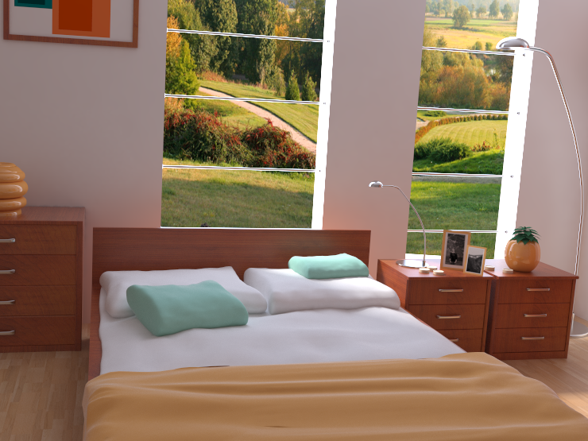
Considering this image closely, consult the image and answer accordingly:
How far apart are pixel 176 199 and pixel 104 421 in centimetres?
396

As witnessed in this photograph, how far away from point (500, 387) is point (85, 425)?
4.23ft

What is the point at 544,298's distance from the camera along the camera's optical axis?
11.7 feet

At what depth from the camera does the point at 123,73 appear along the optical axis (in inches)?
138

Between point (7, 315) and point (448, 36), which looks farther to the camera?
point (448, 36)

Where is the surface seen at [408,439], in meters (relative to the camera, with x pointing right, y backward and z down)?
(0.30, -1.90, 0.58)

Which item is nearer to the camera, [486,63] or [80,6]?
[80,6]

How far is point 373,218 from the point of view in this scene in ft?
13.1

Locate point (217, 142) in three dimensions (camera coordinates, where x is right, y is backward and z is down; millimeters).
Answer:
(-635, -5793, -645)

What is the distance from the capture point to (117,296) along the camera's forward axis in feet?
9.41

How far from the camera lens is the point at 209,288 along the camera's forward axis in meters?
2.90

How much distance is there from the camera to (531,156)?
4201mm

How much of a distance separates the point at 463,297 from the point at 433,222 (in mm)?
2735

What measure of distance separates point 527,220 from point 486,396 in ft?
7.50

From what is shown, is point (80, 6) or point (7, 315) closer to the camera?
point (7, 315)

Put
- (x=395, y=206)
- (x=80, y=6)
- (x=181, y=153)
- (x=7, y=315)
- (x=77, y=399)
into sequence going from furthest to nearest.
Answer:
(x=181, y=153), (x=395, y=206), (x=80, y=6), (x=7, y=315), (x=77, y=399)

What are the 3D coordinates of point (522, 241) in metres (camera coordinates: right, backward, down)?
(1.12, -3.56, 0.10)

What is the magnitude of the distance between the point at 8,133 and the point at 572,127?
118 inches

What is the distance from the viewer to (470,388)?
2268 millimetres

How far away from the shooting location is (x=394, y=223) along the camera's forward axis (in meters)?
4.04

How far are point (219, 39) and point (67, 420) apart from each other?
379 cm

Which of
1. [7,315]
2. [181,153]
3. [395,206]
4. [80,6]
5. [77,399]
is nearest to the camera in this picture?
[77,399]

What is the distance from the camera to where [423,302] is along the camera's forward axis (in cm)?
339
